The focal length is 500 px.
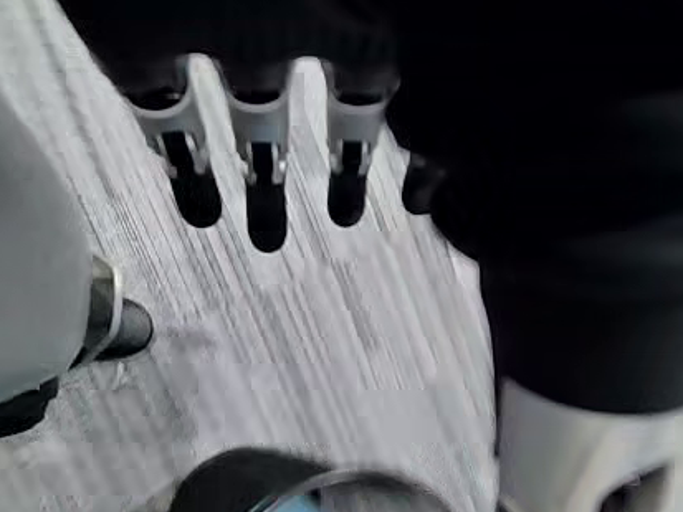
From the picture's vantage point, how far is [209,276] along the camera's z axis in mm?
532

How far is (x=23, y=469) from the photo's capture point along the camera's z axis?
1.391 feet

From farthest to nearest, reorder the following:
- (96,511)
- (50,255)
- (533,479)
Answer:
(96,511) > (50,255) > (533,479)

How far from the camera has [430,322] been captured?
653 mm

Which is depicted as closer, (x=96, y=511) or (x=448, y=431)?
(x=96, y=511)

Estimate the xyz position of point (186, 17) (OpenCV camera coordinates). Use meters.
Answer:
(-0.021, -0.031, 0.069)

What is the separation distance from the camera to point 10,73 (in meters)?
0.476

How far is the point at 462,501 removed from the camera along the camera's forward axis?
628 millimetres

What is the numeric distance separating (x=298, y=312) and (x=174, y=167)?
428mm

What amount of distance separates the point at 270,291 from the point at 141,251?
0.143m

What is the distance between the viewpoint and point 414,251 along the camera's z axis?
66.2cm

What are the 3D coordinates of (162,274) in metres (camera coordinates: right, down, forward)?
(-0.186, 0.020, 0.510)

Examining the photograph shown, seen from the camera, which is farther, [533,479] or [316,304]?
[316,304]

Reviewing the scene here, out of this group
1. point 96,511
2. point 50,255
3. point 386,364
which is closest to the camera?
point 50,255

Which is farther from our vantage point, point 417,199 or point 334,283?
point 334,283

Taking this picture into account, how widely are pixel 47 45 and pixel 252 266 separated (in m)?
0.286

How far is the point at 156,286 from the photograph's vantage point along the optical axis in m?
0.505

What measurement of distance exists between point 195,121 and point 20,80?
45.2 centimetres

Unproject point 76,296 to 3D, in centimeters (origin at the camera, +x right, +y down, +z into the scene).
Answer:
(-8.4, 1.3, 15.4)

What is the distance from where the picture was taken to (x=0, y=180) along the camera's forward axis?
0.368 feet

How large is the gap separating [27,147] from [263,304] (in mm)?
427

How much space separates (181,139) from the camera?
0.453 feet

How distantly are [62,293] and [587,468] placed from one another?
142mm
